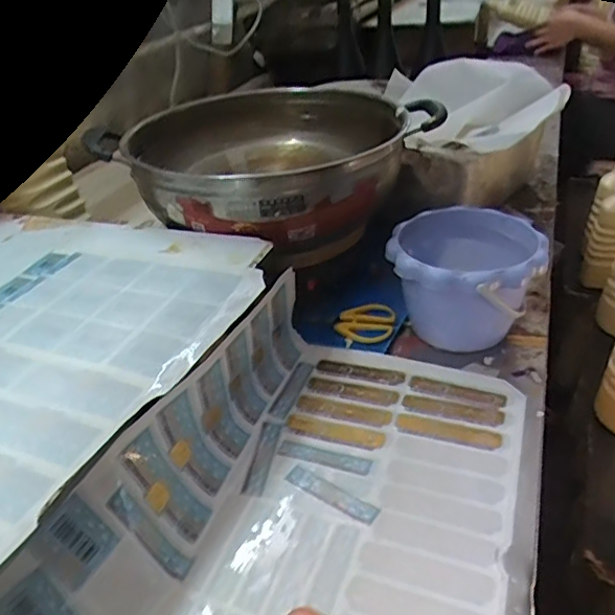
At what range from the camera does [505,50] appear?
6.278 feet

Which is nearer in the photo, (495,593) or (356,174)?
(495,593)

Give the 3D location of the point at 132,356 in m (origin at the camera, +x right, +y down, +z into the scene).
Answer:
(-0.133, 0.037, 0.442)

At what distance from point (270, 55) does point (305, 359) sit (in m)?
1.286

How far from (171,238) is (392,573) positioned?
1.241 feet

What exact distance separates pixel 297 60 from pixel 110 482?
56.53 inches

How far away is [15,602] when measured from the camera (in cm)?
35.5

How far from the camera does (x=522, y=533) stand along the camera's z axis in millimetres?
435

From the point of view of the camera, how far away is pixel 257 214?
22.28 inches

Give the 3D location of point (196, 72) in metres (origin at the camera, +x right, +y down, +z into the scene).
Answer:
(-0.237, -0.499, 1.236)

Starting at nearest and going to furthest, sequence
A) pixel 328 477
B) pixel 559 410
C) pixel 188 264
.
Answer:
1. pixel 328 477
2. pixel 188 264
3. pixel 559 410

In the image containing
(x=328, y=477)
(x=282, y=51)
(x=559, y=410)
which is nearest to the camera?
(x=328, y=477)

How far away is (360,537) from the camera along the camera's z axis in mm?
442

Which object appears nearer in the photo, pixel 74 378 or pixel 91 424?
pixel 91 424

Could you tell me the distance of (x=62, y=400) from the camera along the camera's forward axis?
1.340 ft

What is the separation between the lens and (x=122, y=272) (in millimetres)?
551

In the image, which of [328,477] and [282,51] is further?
[282,51]

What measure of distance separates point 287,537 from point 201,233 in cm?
30.6

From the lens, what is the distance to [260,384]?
1.889 feet

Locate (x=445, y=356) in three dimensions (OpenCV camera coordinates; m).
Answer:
(0.147, 0.052, 0.623)

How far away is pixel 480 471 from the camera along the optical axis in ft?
1.610

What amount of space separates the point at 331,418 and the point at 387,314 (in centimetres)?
16.2

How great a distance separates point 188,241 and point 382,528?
329 millimetres
